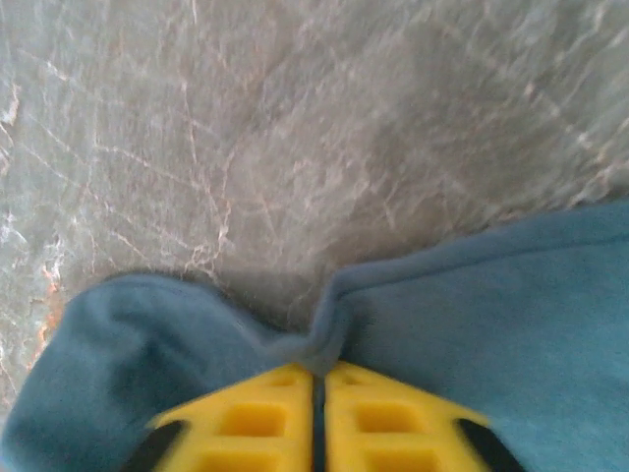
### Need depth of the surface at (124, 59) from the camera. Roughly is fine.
83 mm

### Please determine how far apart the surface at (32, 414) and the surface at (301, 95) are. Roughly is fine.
114 mm

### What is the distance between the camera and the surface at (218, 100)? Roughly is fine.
78 mm

